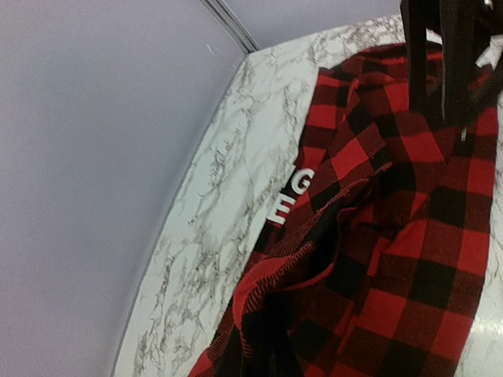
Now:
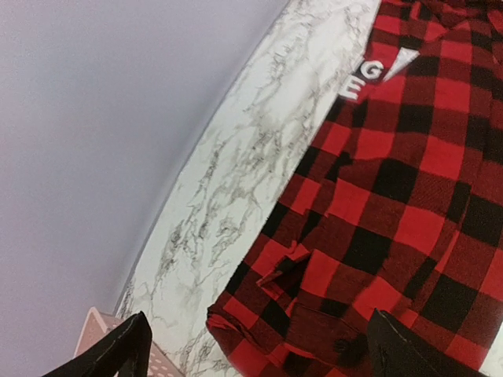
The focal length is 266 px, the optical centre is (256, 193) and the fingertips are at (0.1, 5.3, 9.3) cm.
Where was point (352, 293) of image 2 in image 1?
out of view
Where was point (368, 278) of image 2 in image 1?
out of view
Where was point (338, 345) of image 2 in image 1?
out of view
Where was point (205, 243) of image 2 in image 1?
[166, 357]
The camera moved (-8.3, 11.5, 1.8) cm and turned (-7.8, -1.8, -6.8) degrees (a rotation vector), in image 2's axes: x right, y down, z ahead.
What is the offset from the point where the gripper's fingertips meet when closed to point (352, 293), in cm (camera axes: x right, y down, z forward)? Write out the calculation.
Same point in image 1: out of view, so can't triangulate
Depth by eye ≈ 19.9 cm
Right of the camera ≈ 7.9 cm
Down from the camera ≈ 8.2 cm
Offset = (right, down, depth) − fingertips = (7.9, 8.2, 19.9) − (0.1, 5.3, 9.3) = (7.8, 2.9, 10.6) cm
Between the fingers? no
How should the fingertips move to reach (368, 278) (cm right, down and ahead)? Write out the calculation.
Same point in image 1: out of view, so can't triangulate
Depth by eye ≈ 20.1 cm
Right of the camera ≈ 9.4 cm
Down from the camera ≈ 7.1 cm
Offset = (right, down, depth) − fingertips = (9.4, 7.1, 20.1) − (0.1, 5.3, 9.3) = (9.3, 1.8, 10.8) cm
Between the fingers? no
